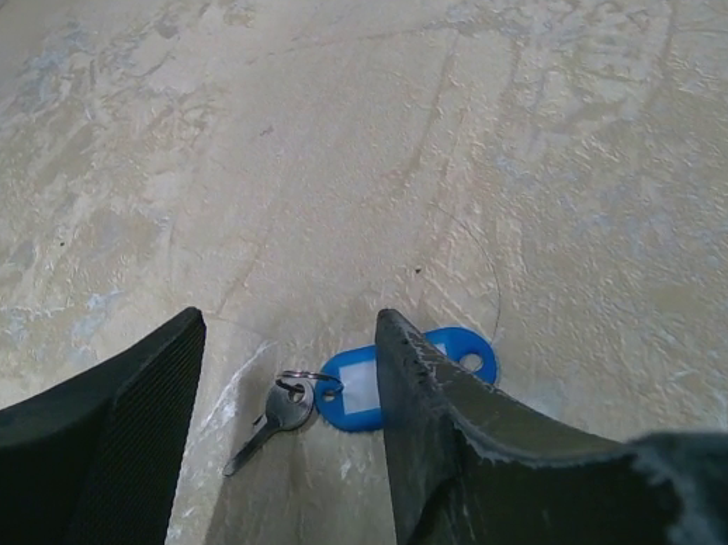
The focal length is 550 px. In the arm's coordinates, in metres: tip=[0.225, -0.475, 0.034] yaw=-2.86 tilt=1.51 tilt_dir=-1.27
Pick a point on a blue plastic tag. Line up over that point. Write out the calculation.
Blue plastic tag: pixel (359, 392)
Where the gripper would land: (309, 349)
Error right in the picture ~ 0.015 m
Error up in the picture ~ -0.017 m
Picture right, in the arm's axes = (cos(yaw), sin(yaw)) = (cos(-2.86), sin(-2.86)) = (-0.961, -0.278)
Picture up, in the arm's axes = (-sin(yaw), cos(yaw)) = (0.278, -0.961)
Move = error right * picture right + error up * picture up = 0.015 * (-0.961, -0.278) + (-0.017) * (0.278, -0.961) = (-0.019, 0.012) m
Goal = tip + move = (0.225, -0.475) + (-0.019, 0.012) = (0.206, -0.463) m
Length of the move = sqrt((-0.019)**2 + 0.012**2) = 0.022 m
Already lined up (within 0.02 m)? 0.022 >= 0.02, so no
